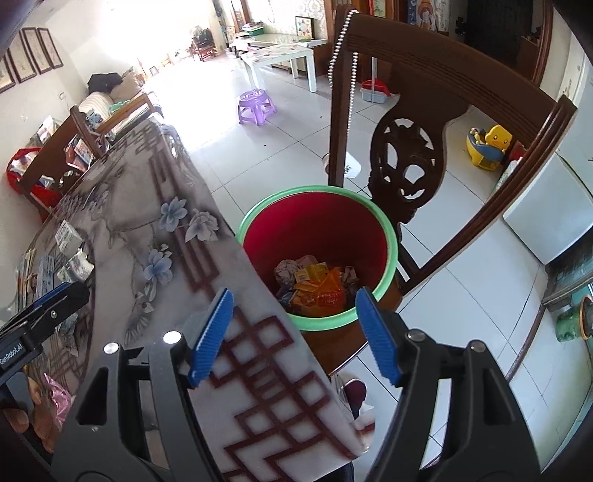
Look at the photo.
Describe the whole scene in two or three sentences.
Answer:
A gripper with blue fingertips is held over a home interior with white floor tiles, next to a table with a floral and lattice-patterned cover. A green-rimmed bin with a red inside holds wrappers and crumpled scraps, and it sits at a dark carved wooden chair. Further back are a small purple stool, a white low table and a yellow toy-like object on the floor.
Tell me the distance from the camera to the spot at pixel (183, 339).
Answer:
It's about 0.071 m away.
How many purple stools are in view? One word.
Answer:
One
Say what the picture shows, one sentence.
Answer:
A blue-tipped gripper reaches toward a red bin with a green rim, between a patterned table and a carved wooden chair in a tiled room.
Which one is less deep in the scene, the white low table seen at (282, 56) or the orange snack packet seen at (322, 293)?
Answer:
That's the orange snack packet.
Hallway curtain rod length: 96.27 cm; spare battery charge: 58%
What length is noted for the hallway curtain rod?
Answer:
96.27 cm
